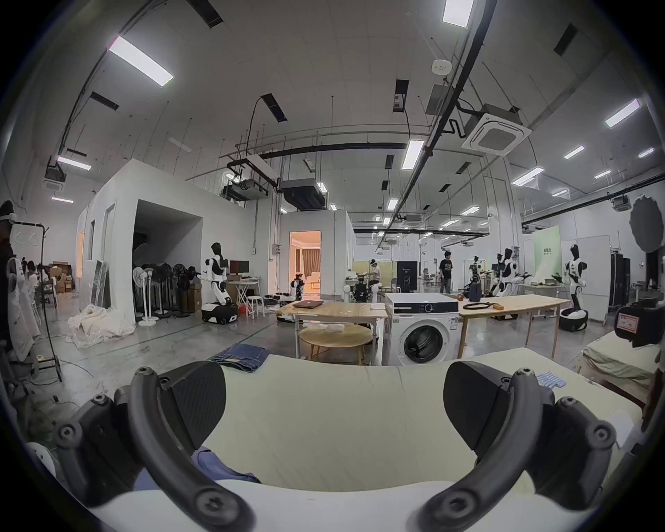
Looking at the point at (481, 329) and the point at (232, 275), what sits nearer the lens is the point at (481, 329).
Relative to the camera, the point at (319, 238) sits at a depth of 7.04 m.
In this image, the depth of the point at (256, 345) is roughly 2.51 m.
